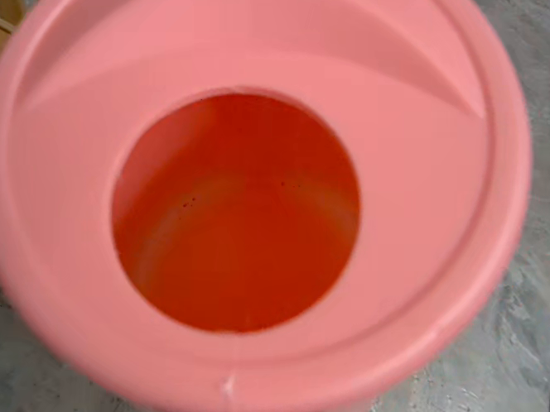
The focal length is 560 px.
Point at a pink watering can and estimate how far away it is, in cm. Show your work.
Position in the image: (264, 78)
Edge pixels: (18, 29), (402, 380)
Size in the image = sqrt((402 - 18)^2 + (380 - 29)^2) = 520 px
Real size: about 8.6 cm
Depth = focal length * real size / size in the image = 560 * 8.6 / 520 = 9.3 cm
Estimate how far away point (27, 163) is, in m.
0.097
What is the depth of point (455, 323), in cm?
7.7
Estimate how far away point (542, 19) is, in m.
0.446
